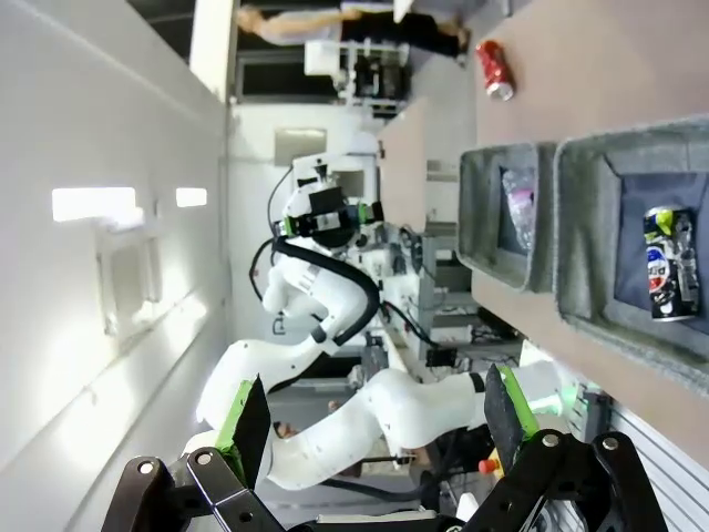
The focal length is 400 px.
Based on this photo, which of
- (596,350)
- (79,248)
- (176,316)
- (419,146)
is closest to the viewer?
(596,350)

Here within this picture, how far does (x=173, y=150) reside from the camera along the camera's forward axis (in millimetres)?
3673

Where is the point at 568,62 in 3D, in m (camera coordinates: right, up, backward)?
(0.326, 0.322, -0.489)

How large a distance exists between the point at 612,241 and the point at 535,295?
23.1 centimetres

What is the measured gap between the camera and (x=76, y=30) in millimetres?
1690

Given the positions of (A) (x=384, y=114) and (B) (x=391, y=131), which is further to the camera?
(A) (x=384, y=114)

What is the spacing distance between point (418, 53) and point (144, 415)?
466.3 cm

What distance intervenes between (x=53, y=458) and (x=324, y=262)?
6.925ft

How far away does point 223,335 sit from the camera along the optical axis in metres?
5.44

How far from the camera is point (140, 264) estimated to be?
9.849 feet

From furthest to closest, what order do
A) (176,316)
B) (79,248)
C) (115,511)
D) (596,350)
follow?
(176,316) > (79,248) > (596,350) > (115,511)

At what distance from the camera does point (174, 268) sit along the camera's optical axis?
149.49 inches

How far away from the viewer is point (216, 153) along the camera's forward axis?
5350 millimetres

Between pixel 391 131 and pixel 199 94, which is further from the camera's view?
pixel 199 94

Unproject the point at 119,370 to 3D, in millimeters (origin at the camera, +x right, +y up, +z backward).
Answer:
(-1683, -678, -2553)

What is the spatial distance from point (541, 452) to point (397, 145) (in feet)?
6.98

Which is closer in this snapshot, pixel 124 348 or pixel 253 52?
pixel 124 348

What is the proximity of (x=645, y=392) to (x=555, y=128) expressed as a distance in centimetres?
41.2

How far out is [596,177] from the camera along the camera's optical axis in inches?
17.07

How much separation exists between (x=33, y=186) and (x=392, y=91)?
4.17m

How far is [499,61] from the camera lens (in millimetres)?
670

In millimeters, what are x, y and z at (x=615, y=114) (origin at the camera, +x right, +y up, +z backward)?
(336, 207, -412)

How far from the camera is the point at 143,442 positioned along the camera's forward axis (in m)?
2.74
